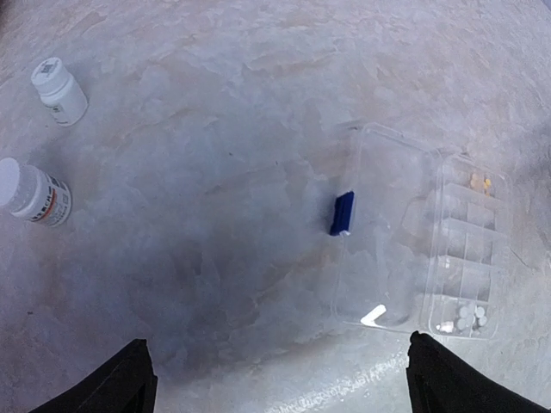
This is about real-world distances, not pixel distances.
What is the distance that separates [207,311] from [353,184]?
123 mm

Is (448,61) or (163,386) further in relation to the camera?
(448,61)

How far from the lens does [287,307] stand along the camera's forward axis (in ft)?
0.574

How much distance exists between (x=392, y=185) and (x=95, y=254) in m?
0.204

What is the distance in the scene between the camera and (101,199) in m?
0.181

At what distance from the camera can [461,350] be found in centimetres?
17.4

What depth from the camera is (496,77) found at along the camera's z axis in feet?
0.802

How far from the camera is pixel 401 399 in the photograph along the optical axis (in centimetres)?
16.3

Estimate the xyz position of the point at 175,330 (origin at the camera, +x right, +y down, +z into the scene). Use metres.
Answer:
(-0.061, 0.074, 0.166)

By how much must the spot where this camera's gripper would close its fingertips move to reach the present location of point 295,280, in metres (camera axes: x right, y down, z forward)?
(0.010, -0.006, 0.085)

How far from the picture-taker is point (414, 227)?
0.635 ft

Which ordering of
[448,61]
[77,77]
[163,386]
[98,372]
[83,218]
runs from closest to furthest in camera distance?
[98,372] → [163,386] → [83,218] → [77,77] → [448,61]

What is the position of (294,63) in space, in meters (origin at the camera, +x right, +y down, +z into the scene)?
(0.014, -0.112, 0.220)

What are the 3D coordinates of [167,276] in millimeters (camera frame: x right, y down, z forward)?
(-66, 42, 173)

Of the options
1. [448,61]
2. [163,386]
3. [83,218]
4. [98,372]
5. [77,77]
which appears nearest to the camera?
[98,372]

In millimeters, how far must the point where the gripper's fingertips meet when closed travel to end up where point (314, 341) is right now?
85

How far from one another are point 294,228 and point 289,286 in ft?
0.118

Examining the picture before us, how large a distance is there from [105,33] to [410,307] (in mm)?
335

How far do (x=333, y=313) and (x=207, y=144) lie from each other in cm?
13.5

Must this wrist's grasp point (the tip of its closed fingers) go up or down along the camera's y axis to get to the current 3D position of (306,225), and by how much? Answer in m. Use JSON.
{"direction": "up", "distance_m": 0.039}

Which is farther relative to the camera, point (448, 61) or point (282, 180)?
point (448, 61)

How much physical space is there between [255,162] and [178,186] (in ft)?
0.170

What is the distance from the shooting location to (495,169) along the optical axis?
213mm

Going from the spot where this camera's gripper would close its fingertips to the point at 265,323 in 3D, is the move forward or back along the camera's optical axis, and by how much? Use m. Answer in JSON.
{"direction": "forward", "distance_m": 0.077}

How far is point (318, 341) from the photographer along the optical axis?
0.171 meters

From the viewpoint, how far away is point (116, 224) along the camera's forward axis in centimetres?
17.8

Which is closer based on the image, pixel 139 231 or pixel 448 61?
pixel 139 231
